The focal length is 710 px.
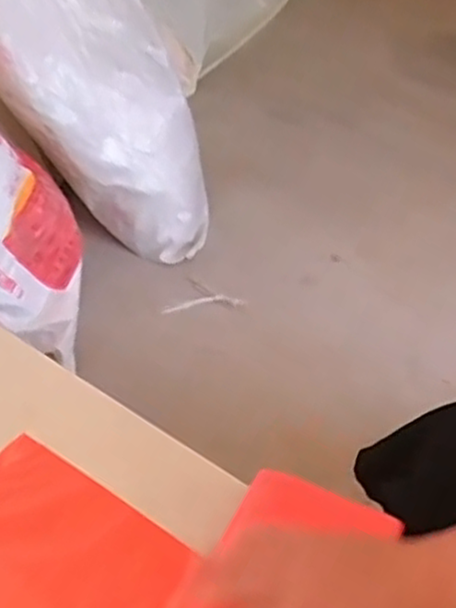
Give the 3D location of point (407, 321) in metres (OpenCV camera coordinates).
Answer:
(0.324, 0.032, 1.246)

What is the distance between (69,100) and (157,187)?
20.2cm

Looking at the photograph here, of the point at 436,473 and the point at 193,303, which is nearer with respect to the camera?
the point at 436,473

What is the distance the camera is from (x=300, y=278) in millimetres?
1314

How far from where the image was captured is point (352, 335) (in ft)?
4.107

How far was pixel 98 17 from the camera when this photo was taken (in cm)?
107.4

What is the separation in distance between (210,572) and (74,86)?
0.854 metres

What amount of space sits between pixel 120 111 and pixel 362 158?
0.571 meters

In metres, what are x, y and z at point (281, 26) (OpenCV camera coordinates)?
(0.128, -0.620, 1.656)

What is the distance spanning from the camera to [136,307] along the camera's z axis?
49.53 inches

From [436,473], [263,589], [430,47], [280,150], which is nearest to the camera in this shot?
[263,589]

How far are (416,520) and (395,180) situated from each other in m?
0.980

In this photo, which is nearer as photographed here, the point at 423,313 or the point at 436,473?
the point at 436,473

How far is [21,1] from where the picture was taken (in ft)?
3.344

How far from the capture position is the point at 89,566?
53.1 centimetres

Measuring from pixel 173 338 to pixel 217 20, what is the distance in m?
0.928

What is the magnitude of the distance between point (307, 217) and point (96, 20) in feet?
1.661

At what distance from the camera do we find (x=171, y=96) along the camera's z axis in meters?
1.199

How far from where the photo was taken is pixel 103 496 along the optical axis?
550mm

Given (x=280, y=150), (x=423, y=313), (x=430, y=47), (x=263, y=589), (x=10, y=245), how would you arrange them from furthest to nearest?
1. (x=430, y=47)
2. (x=280, y=150)
3. (x=423, y=313)
4. (x=10, y=245)
5. (x=263, y=589)

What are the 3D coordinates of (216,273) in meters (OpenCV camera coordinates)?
(-0.015, -0.053, 1.315)

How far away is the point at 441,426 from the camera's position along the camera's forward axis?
0.597 metres

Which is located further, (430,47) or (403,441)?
(430,47)
